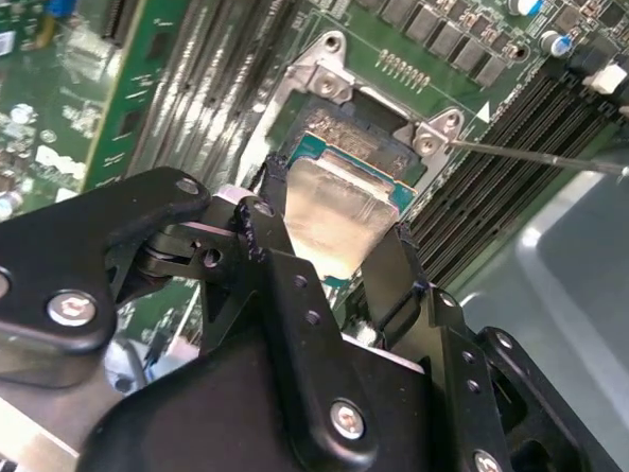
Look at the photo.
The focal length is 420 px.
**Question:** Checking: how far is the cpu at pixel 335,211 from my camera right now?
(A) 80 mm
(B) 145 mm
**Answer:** (B) 145 mm

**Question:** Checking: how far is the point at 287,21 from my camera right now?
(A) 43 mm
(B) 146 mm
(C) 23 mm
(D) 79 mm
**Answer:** (B) 146 mm

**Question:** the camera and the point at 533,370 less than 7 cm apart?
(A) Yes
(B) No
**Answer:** (B) No

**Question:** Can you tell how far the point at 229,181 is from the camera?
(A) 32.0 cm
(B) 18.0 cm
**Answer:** (B) 18.0 cm

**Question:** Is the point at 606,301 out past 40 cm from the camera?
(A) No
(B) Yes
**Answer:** (A) No

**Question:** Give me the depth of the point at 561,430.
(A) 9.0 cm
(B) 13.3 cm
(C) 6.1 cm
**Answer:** (A) 9.0 cm

